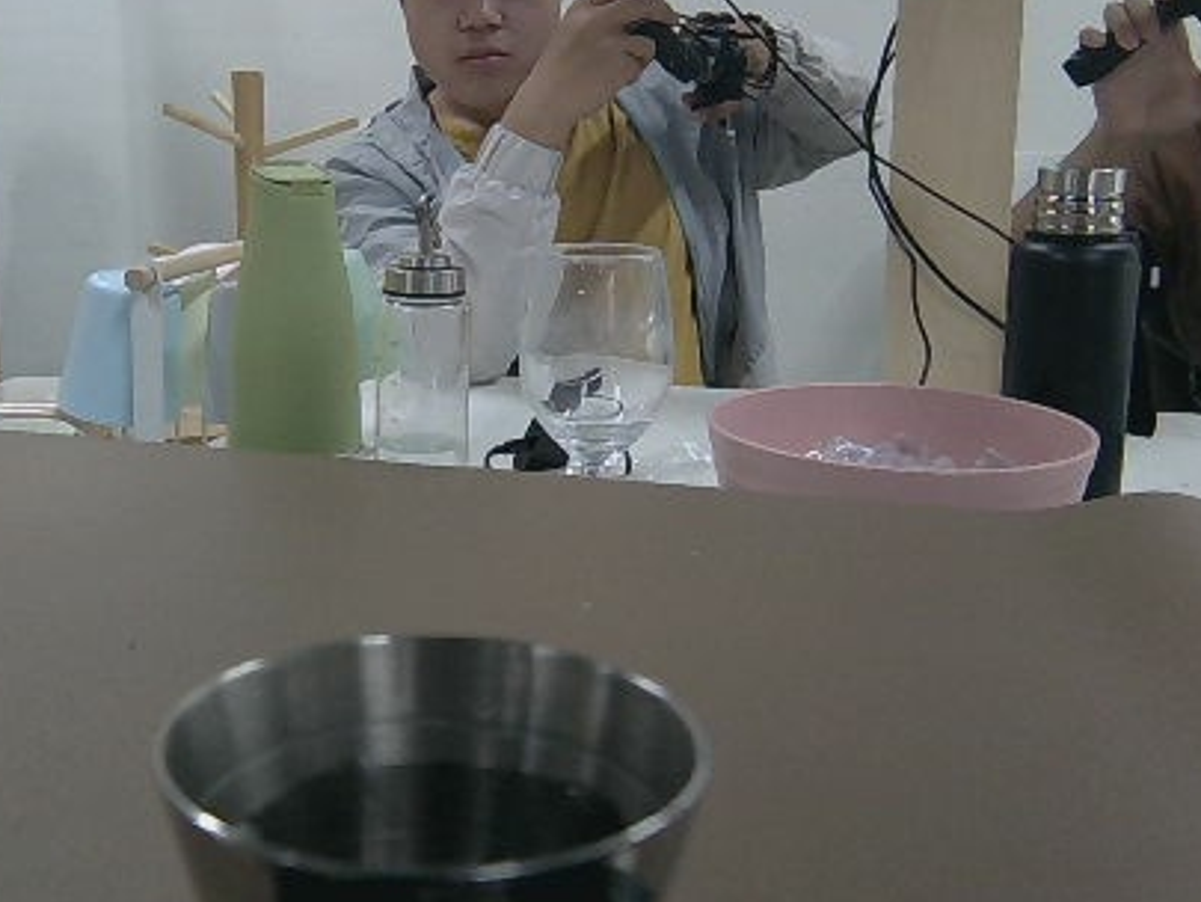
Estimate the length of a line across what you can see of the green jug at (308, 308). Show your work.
True size ≈ 5.8 cm
Endpoints: (238, 308), (351, 308)
Size in the image = 351 − 238 = 113 px
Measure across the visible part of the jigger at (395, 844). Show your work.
True size ≈ 3.9 cm
Endpoints: (182, 844), (680, 844)
Size in the image = 680 − 182 = 498 px
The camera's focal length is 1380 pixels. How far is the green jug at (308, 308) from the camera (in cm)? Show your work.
Depth = focal length × true size / size in the image = 1380 × 5.8 / 113 = 70.8 cm
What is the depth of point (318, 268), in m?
0.705
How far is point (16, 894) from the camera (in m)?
0.299
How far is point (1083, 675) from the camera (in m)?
0.406
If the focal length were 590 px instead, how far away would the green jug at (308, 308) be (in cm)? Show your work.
Depth = focal length × true size / size in the image = 590 × 5.8 / 113 = 30.3 cm
